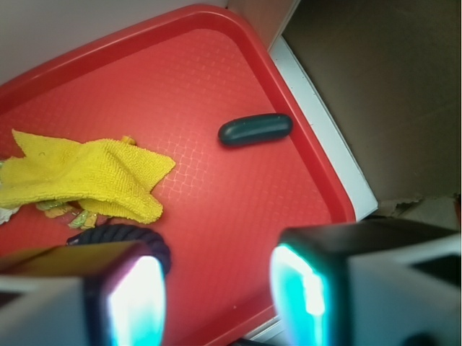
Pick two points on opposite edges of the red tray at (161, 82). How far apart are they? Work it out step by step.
Real span ≈ 30.8 cm
Edges: (96, 41), (262, 322)
Span in pixels = √((262 - 96)² + (322 - 41)²) = 326 px
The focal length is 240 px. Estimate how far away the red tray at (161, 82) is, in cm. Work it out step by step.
Depth = focal length · real span / span in pixels = 240 · 30.8 / 326 = 22.7 cm
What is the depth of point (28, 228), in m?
0.204
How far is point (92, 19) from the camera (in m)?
0.208
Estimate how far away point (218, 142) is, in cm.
23.7
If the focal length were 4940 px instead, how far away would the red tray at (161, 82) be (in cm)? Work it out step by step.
Depth = focal length · real span / span in pixels = 4940 · 30.8 / 326 = 466.7 cm
